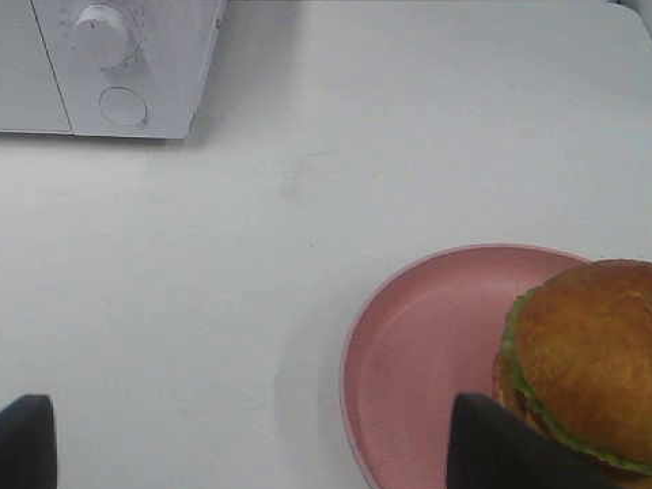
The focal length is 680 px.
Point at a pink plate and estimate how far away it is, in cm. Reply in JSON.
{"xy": [425, 371], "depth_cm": 40.1}
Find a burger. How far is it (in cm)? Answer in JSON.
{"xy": [603, 363], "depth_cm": 29.6}
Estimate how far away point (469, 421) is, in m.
0.111
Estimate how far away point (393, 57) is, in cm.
61.8
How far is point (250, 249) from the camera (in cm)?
47.6
